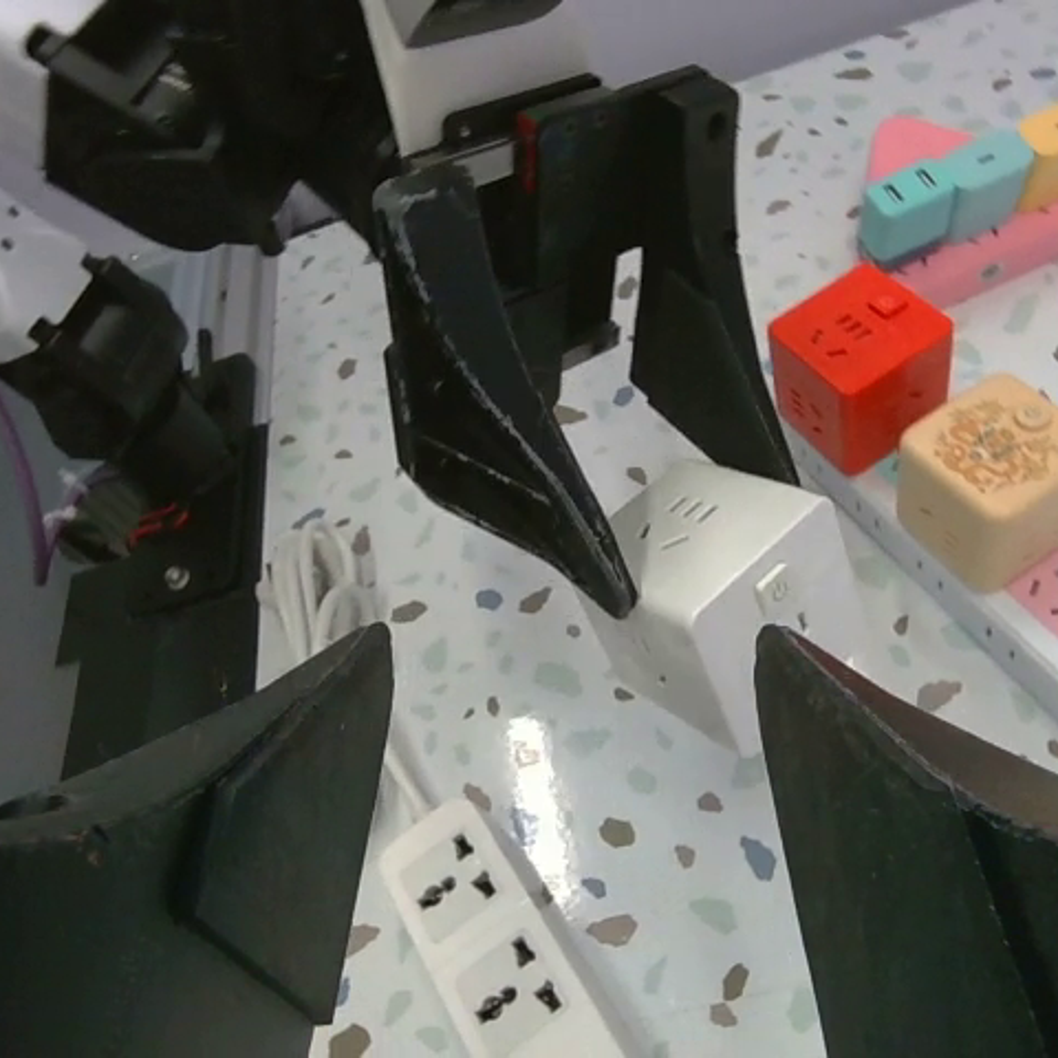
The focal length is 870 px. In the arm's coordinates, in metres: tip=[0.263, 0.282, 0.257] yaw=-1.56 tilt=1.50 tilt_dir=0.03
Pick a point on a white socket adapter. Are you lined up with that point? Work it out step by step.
White socket adapter: at (730, 552)
Spot straight below the gripper: (730, 932)
Offset right in the image ≈ 0.026 m
Offset up in the image ≈ 0.062 m
Image right, in the arm's axes = (cos(yaw), sin(yaw)) = (cos(-1.56), sin(-1.56)) = (0.011, -1.000)
Image up, in the arm's axes = (-sin(yaw), cos(yaw)) = (1.000, 0.011)
Move = offset right × image right + offset up × image up = 0.026 × (0.011, -1.000) + 0.062 × (1.000, 0.011) = (0.062, -0.025) m
New position = tip + move = (0.263, 0.282) + (0.062, -0.025) = (0.325, 0.257) m
Length of the move = √(0.062² + (-0.025)²) = 0.067 m
Lined up (within 0.02 m)? 0.067 ≥ 0.02, so no
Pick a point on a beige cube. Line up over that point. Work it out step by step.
Beige cube: at (999, 468)
Spot straight below the gripper: (730, 932)
Offset right in the image ≈ 0.123 m
Offset up in the image ≈ 0.137 m
Image right, in the arm's axes = (cos(yaw), sin(yaw)) = (cos(-1.56), sin(-1.56)) = (0.011, -1.000)
Image up, in the arm's axes = (-sin(yaw), cos(yaw)) = (1.000, 0.011)
Move = offset right × image right + offset up × image up = 0.123 × (0.011, -1.000) + 0.137 × (1.000, 0.011) = (0.138, -0.121) m
New position = tip + move = (0.263, 0.282) + (0.138, -0.121) = (0.401, 0.161) m
Length of the move = √(0.138² + (-0.121)²) = 0.184 m
Already lined up (within 0.02 m)? 0.184 ≥ 0.02, so no
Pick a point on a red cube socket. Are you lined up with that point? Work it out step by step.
Red cube socket: at (862, 353)
Spot straight below the gripper: (730, 932)
Offset right in the image ≈ 0.086 m
Offset up in the image ≈ 0.206 m
Image right, in the arm's axes = (cos(yaw), sin(yaw)) = (cos(-1.56), sin(-1.56)) = (0.011, -1.000)
Image up, in the arm's axes = (-sin(yaw), cos(yaw)) = (1.000, 0.011)
Move = offset right × image right + offset up × image up = 0.086 × (0.011, -1.000) + 0.206 × (1.000, 0.011) = (0.207, -0.084) m
New position = tip + move = (0.263, 0.282) + (0.207, -0.084) = (0.470, 0.198) m
Length of the move = √(0.207² + (-0.084)²) = 0.223 m
Lined up (within 0.02 m)? 0.223 ≥ 0.02, so no
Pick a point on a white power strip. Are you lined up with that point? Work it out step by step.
White power strip: at (497, 957)
Spot straight below the gripper: (730, 932)
Offset right in the image ≈ -0.087 m
Offset up in the image ≈ -0.011 m
Image right, in the arm's axes = (cos(yaw), sin(yaw)) = (cos(-1.56), sin(-1.56)) = (0.011, -1.000)
Image up, in the arm's axes = (-sin(yaw), cos(yaw)) = (1.000, 0.011)
Move = offset right × image right + offset up × image up = -0.087 × (0.011, -1.000) + (-0.011) × (1.000, 0.011) = (-0.012, 0.087) m
New position = tip + move = (0.263, 0.282) + (-0.012, 0.087) = (0.251, 0.369) m
Length of the move = √((-0.012)² + 0.087²) = 0.088 m
Lined up (within 0.02 m)? 0.088 ≥ 0.02, so no
